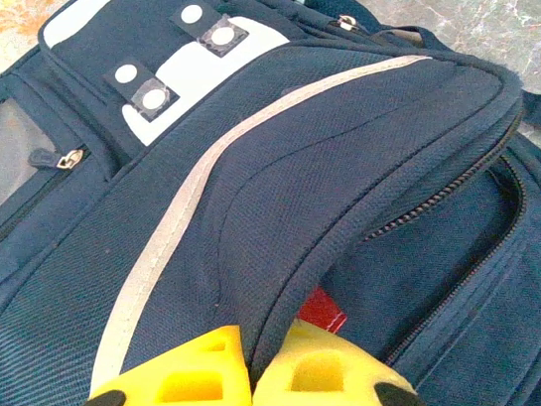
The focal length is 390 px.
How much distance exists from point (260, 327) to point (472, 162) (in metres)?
0.069

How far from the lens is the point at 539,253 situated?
0.192m

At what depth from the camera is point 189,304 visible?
0.434 ft

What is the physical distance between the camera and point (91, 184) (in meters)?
0.232

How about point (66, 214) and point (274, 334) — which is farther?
point (66, 214)

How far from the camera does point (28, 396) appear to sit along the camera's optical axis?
0.154 metres

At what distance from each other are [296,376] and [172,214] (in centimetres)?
9.8

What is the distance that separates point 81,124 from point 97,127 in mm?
11

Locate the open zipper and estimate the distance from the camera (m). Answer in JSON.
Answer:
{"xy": [439, 195], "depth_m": 0.102}

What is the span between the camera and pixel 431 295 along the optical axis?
0.175m

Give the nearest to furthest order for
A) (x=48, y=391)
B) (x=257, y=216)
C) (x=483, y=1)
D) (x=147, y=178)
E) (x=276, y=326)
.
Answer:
(x=276, y=326), (x=257, y=216), (x=48, y=391), (x=147, y=178), (x=483, y=1)

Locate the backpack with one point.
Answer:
(240, 185)

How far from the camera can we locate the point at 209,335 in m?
0.082

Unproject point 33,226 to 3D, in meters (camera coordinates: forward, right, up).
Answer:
(0.227, -0.142, -0.014)

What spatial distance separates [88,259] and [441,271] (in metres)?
0.159

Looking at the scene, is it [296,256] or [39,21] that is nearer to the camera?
[296,256]

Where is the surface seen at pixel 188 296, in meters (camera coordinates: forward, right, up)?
(0.134, -0.028, -0.032)

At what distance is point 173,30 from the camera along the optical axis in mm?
253

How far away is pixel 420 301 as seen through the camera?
174 millimetres
